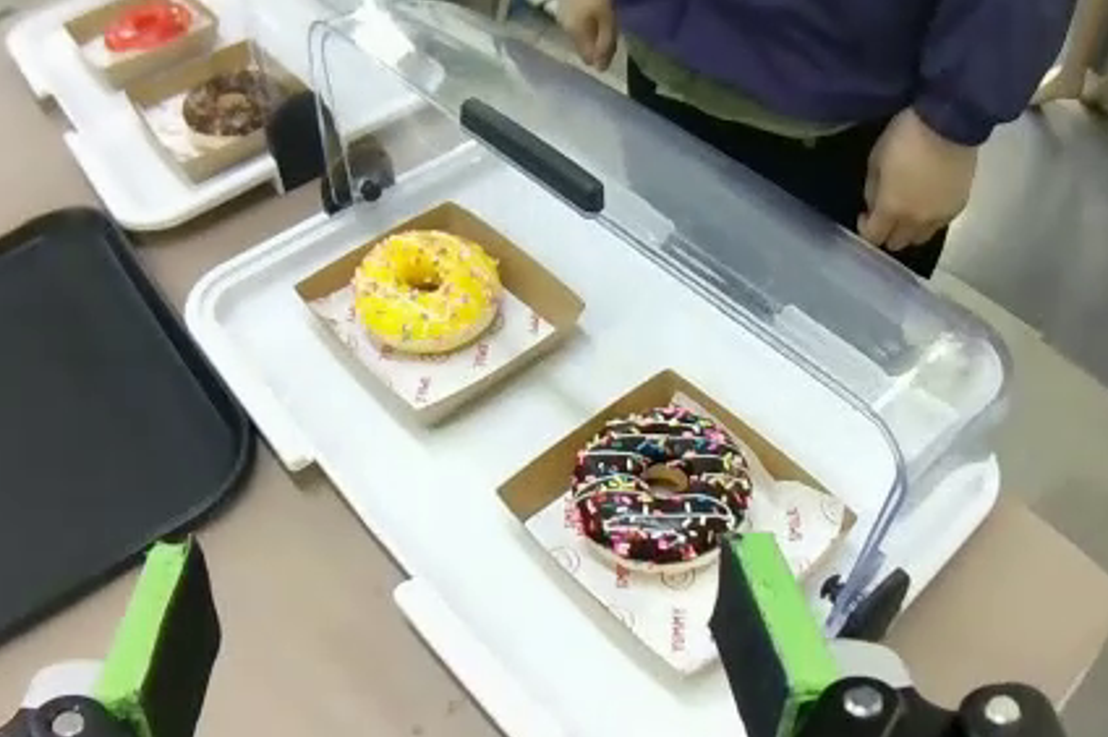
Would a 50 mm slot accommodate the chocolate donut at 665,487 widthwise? No.
